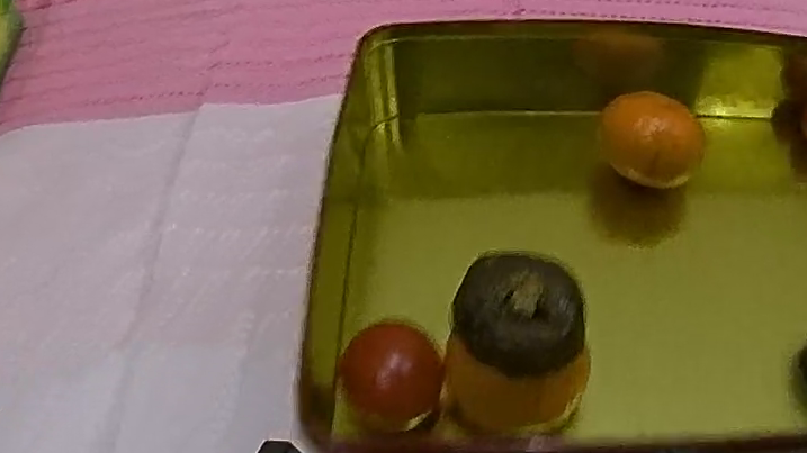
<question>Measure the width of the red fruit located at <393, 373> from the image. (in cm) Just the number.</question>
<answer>2.9</answer>
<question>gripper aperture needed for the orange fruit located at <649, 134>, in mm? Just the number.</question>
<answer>40</answer>
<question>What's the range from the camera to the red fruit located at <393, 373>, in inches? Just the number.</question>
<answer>7.5</answer>
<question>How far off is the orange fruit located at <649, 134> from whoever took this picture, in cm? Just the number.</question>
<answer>24.6</answer>
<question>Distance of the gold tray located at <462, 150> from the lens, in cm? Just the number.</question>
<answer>28.5</answer>
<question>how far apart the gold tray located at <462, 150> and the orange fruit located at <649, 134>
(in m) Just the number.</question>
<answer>0.080</answer>
